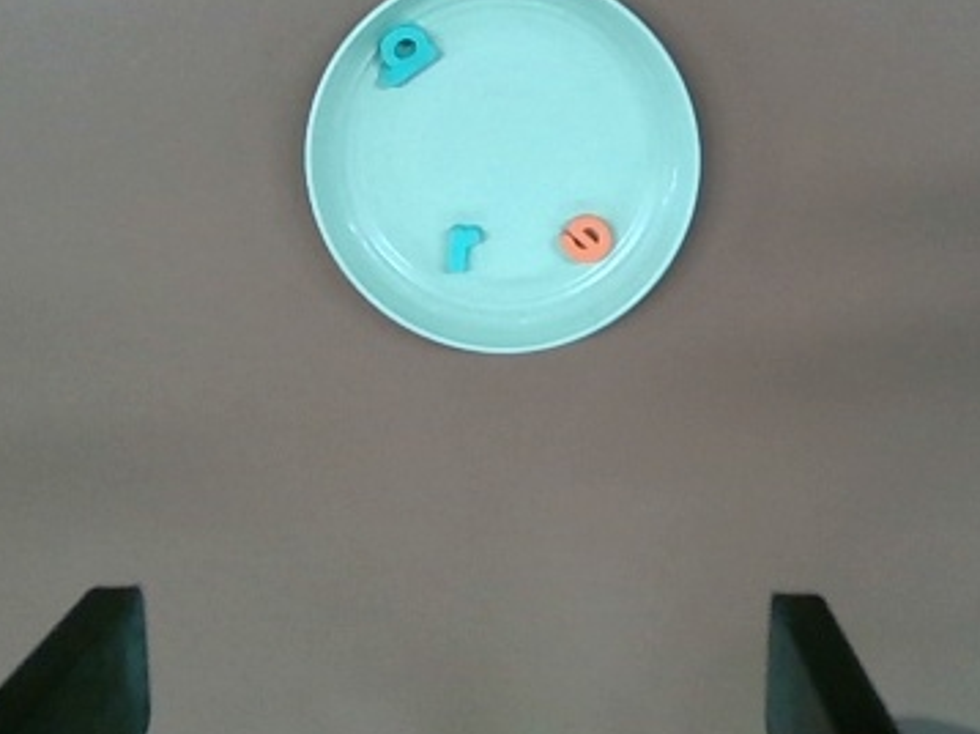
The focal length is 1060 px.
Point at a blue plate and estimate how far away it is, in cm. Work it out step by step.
Position in the image: (496, 105)
Endpoints: (307, 158), (699, 158)
Apparent size = 699 - 307 = 392 px
Actual size: about 19.9 cm
Distance from the camera = focal length * actual size / apparent size = 1060 * 19.9 / 392 = 53.8 cm
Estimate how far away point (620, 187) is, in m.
0.556
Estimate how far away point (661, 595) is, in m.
0.621
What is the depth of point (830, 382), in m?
0.586
